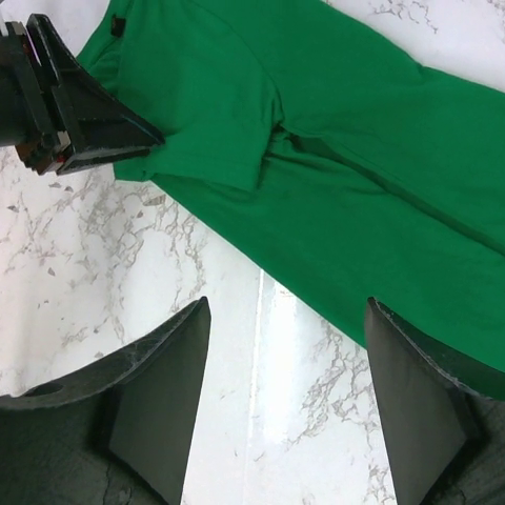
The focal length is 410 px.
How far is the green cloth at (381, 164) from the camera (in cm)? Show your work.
Actual size ≈ 20.6 cm
Opposite edges: (312, 306), (429, 68)
Size in pixels = sqrt((429 - 312)^2 + (306 - 68)^2) = 265 px
Distance = focal length * actual size / size in pixels = 410 * 20.6 / 265 = 31.9 cm
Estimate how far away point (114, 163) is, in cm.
38.6
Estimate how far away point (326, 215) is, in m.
0.335
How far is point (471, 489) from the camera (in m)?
0.068
